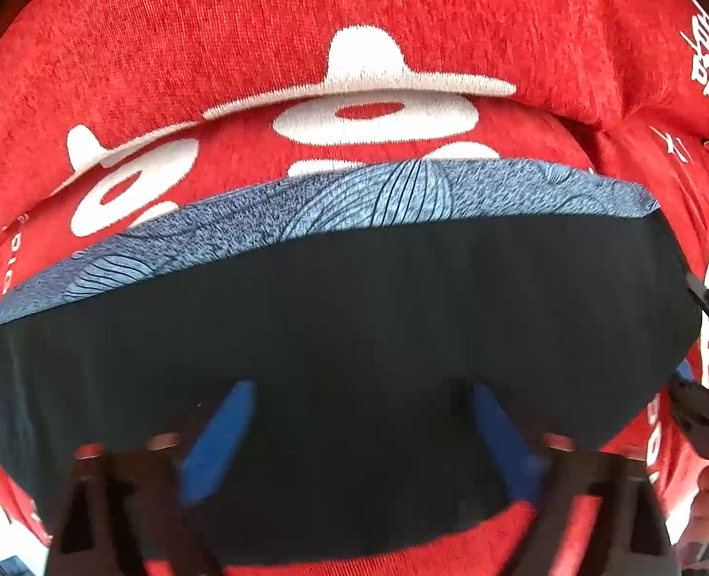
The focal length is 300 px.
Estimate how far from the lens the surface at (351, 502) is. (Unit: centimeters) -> That's 8.9 cm.
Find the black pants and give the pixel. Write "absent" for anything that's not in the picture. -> (339, 335)
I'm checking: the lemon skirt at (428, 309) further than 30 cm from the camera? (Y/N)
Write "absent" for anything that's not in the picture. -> absent
